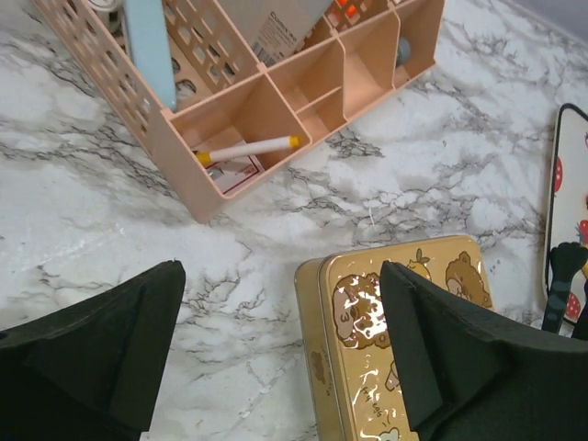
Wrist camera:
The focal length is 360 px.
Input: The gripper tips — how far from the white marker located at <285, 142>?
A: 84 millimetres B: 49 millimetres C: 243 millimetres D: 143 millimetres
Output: D
